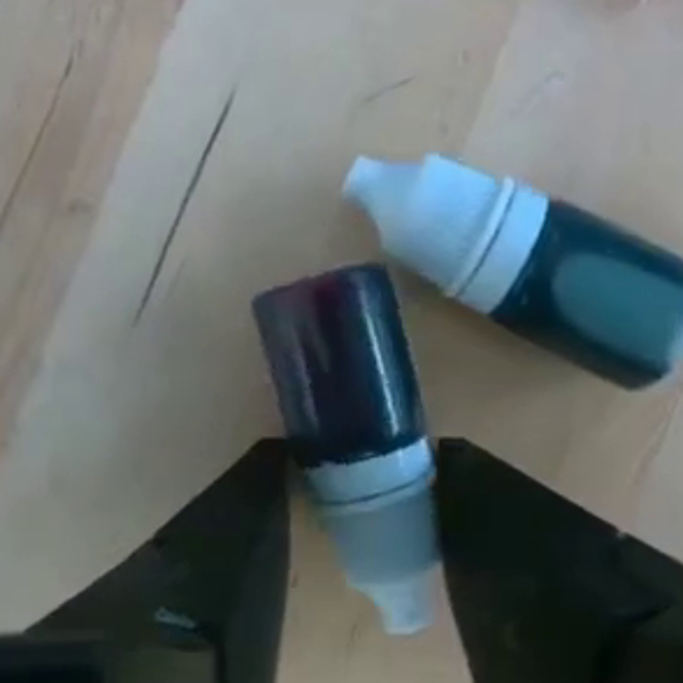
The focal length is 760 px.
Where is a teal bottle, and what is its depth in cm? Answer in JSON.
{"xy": [570, 284], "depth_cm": 9.0}
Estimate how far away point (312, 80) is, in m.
0.105
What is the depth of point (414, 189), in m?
0.095
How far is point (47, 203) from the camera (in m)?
0.104
